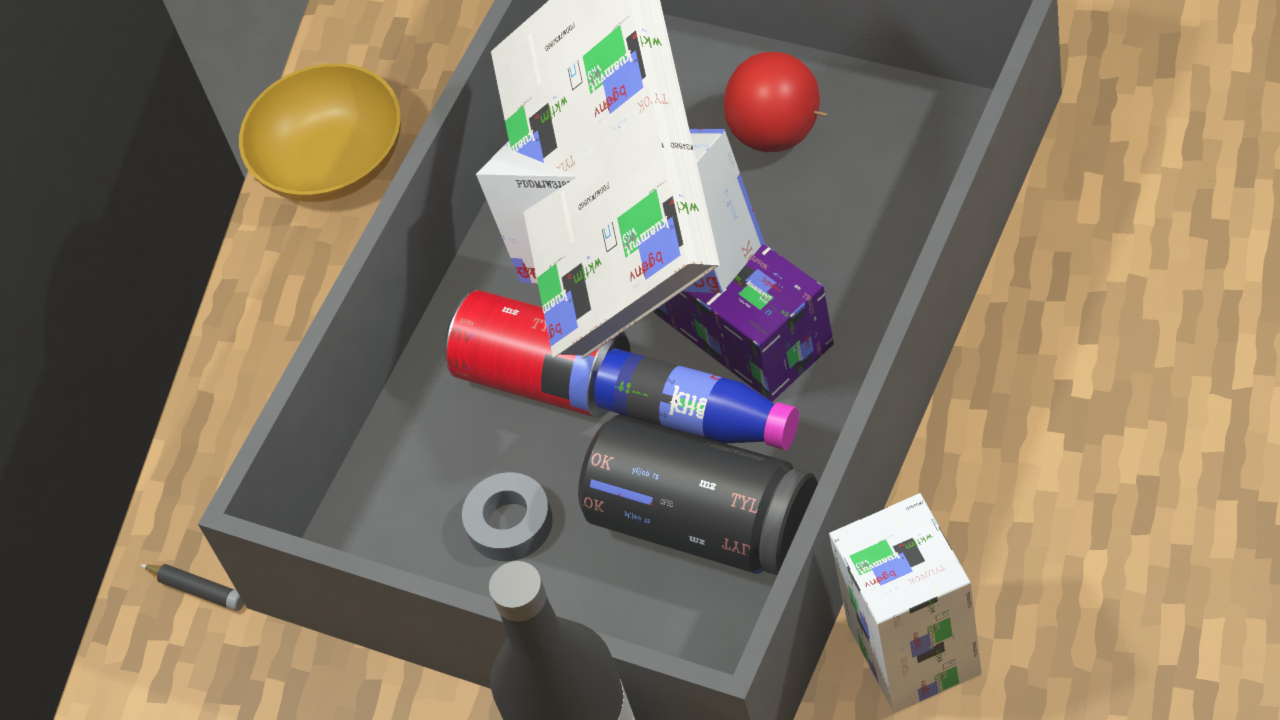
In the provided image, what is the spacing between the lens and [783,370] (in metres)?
1.934

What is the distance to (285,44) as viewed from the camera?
11.407 ft

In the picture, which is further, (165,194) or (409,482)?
(165,194)

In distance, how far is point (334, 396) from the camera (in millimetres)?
1940

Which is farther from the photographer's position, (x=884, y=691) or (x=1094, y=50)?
(x=1094, y=50)

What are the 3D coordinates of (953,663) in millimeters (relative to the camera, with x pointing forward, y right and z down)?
(1780, 205, 199)

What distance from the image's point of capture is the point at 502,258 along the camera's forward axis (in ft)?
6.756

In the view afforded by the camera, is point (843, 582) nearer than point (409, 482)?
Yes

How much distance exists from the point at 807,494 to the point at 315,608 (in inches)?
13.66

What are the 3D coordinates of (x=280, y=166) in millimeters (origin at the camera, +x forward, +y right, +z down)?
(2137, -282, -152)

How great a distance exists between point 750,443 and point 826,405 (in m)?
0.061

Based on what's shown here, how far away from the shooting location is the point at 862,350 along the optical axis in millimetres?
1962

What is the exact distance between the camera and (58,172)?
2.321 meters

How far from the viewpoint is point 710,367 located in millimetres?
1975

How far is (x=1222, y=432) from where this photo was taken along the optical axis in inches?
74.06

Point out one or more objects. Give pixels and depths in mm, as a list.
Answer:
- book [623,160]: 1826 mm
- bottle [691,401]: 1847 mm

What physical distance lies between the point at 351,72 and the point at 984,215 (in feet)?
1.735

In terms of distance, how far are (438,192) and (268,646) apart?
1.176 ft
